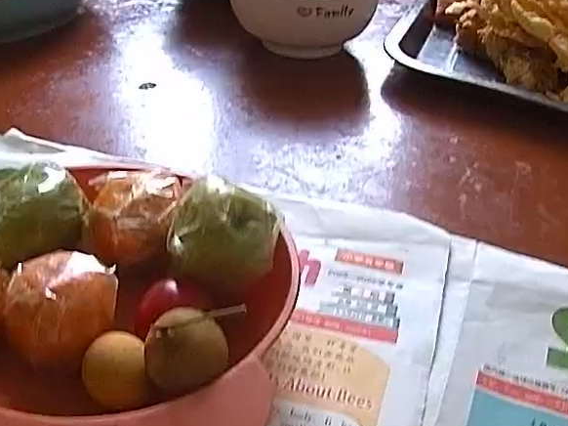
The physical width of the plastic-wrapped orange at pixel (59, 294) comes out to four centimetres.
